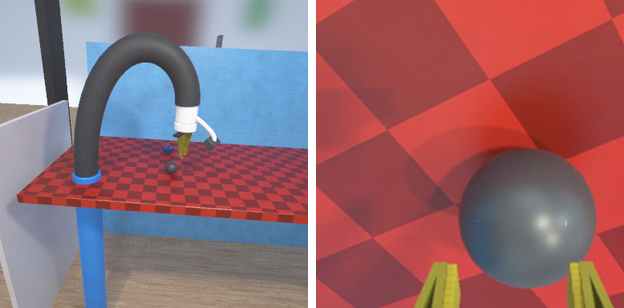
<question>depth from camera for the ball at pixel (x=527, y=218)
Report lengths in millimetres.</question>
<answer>about 138 millimeters</answer>
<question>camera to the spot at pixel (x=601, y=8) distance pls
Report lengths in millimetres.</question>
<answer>about 136 millimeters</answer>
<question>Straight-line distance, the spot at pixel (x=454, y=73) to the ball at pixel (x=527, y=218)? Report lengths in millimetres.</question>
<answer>about 51 millimeters</answer>
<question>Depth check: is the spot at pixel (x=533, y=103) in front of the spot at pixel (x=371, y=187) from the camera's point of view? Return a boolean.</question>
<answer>true</answer>
